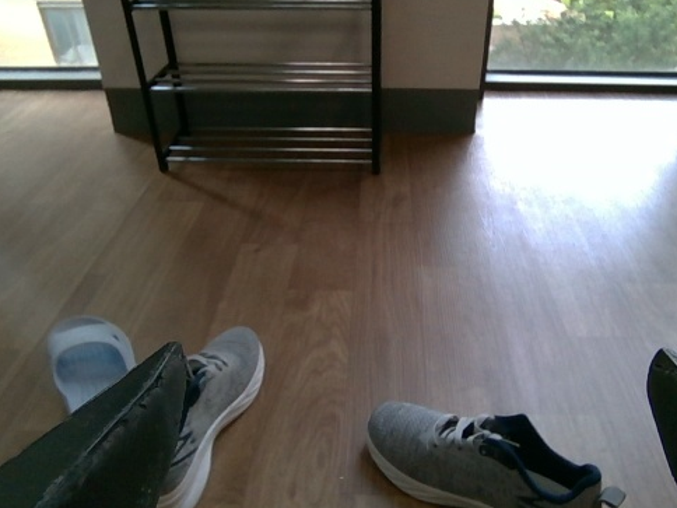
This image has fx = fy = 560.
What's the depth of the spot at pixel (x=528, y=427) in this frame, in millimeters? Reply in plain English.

The spot at pixel (x=528, y=427) lies at roughly 511 millimeters from the camera.

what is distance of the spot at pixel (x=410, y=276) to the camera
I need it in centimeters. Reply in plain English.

Measured from the camera, the spot at pixel (x=410, y=276) is 91.3 centimeters away.

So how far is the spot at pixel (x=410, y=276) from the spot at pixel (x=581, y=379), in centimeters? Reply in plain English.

A string stretched from the spot at pixel (x=410, y=276) to the spot at pixel (x=581, y=379) would measure 30.8 centimeters.

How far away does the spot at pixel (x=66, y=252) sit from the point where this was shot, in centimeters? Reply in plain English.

From the viewpoint of this photo, the spot at pixel (x=66, y=252) is 99.3 centimeters away.

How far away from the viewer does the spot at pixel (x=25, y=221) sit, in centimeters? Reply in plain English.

The spot at pixel (x=25, y=221) sits 108.0 centimeters from the camera.

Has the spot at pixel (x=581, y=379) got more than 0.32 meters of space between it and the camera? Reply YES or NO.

YES

